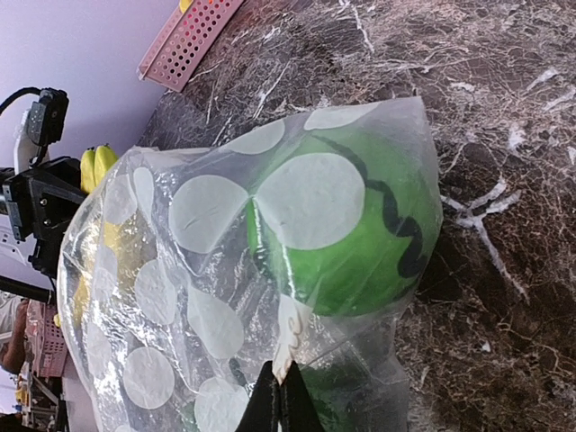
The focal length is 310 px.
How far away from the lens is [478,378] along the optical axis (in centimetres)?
10.0

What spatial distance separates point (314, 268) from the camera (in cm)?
7.9

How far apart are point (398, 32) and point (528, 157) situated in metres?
0.142

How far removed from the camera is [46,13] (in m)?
0.457

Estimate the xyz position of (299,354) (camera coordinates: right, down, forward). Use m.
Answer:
(0.006, 0.041, 0.085)

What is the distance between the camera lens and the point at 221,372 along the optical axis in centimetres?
10.5

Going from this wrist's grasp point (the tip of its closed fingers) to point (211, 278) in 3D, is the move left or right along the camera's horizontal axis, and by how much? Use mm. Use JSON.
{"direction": "left", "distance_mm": 25}

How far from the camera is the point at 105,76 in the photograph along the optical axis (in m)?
0.605

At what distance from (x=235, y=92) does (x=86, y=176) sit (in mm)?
203

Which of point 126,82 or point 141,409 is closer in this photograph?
point 141,409

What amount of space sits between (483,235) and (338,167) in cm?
8.8

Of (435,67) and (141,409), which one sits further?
(435,67)

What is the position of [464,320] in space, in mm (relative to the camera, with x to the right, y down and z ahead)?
(82, 46, 114)

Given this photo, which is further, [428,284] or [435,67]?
[435,67]

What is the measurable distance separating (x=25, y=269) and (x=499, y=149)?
97.7 centimetres

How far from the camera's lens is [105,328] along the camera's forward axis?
128 mm

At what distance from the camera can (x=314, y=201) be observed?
0.269ft

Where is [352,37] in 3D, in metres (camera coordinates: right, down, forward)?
(0.062, -0.154, 0.230)

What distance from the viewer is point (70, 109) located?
58.7cm

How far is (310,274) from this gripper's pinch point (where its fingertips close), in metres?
0.040

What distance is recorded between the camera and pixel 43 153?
0.240 meters

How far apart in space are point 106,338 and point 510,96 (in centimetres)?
24.1

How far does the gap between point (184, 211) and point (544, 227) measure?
0.498ft

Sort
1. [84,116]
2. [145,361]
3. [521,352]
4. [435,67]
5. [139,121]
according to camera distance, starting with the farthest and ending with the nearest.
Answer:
[139,121] > [84,116] > [435,67] > [145,361] > [521,352]

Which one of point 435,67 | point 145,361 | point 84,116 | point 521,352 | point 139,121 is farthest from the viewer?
point 139,121

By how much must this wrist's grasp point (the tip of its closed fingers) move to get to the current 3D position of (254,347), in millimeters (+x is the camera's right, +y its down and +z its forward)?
(-9, -6, 8)

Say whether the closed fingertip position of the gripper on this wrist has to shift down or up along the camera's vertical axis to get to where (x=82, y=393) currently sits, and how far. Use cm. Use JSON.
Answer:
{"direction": "down", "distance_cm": 32.7}
